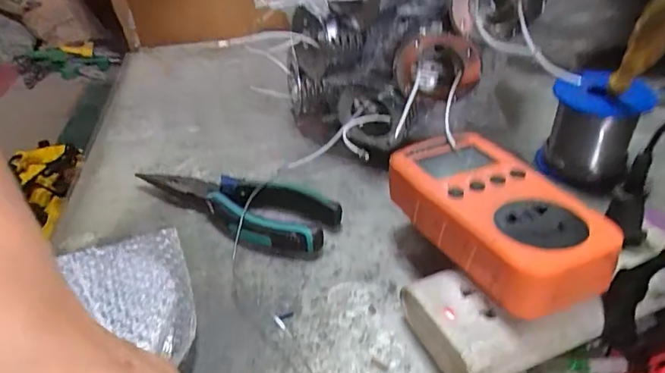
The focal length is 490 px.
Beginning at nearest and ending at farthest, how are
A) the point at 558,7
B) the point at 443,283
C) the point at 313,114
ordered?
the point at 443,283
the point at 313,114
the point at 558,7

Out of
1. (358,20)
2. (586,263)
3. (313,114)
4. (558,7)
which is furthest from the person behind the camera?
(558,7)

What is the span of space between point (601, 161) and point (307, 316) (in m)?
0.243

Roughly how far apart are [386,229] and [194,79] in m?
0.314

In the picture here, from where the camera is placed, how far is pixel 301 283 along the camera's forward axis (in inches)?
11.54

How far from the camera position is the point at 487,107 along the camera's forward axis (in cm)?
44.6

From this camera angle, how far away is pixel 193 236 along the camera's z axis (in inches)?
12.95

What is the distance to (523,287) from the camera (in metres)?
0.216

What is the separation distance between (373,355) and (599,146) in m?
0.229

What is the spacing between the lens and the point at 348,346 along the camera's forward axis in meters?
0.258

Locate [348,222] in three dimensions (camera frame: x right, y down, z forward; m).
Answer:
(0.011, 0.025, 0.335)

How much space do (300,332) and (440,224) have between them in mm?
96

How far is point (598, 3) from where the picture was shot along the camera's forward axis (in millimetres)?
491

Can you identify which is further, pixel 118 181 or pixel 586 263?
pixel 118 181

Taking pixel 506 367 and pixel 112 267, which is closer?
pixel 506 367

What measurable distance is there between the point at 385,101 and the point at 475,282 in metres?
0.183

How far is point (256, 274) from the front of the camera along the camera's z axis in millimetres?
297

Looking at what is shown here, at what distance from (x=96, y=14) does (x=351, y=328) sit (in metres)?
2.731

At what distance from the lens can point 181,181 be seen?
352 millimetres

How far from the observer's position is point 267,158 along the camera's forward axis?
0.401 meters

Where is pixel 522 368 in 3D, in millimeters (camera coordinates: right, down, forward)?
(89, 85, 227)

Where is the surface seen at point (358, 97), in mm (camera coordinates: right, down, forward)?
(21, -71, 388)

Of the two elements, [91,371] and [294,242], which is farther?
[294,242]
